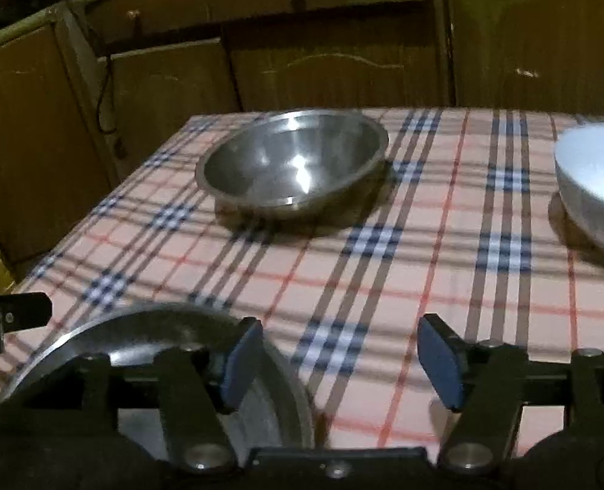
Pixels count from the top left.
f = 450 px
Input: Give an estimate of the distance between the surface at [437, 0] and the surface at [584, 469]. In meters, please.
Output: The segment joining the surface at [437, 0] and the surface at [584, 469] has a length of 0.658 m.
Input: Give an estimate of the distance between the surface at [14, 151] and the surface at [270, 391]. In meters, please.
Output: The segment joining the surface at [14, 151] and the surface at [270, 391] has a length of 1.031 m.
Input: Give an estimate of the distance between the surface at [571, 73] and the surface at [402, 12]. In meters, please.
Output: The segment joining the surface at [571, 73] and the surface at [402, 12] has a length of 0.267 m.
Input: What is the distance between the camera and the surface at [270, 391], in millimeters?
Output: In this image, the depth of the surface at [270, 391] is roughly 240 mm.
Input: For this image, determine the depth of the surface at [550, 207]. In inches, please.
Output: Seen from the camera, the surface at [550, 207] lies at a depth of 13.1 in.
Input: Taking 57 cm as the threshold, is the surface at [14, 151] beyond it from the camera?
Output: yes
